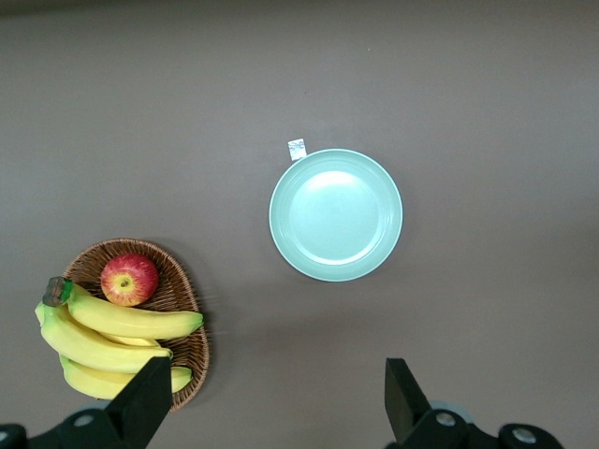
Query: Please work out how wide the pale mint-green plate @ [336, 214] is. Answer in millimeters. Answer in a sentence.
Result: The breadth of the pale mint-green plate @ [336, 214] is about 200 mm.
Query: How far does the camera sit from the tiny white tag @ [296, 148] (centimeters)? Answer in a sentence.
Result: The distance from the camera to the tiny white tag @ [296, 148] is 55.3 cm.
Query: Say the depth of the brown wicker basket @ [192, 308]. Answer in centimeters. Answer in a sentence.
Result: The estimated depth of the brown wicker basket @ [192, 308] from the camera is 53.7 cm.
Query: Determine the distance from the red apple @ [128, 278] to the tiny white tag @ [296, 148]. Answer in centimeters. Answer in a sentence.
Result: The direct distance between the red apple @ [128, 278] and the tiny white tag @ [296, 148] works out to 30.3 cm.
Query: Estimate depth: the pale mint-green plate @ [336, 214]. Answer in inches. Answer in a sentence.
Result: The range from the camera to the pale mint-green plate @ [336, 214] is 21.8 in.
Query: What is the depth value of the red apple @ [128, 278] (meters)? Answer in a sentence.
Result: Relative to the camera, the red apple @ [128, 278] sits at a depth of 0.495 m.
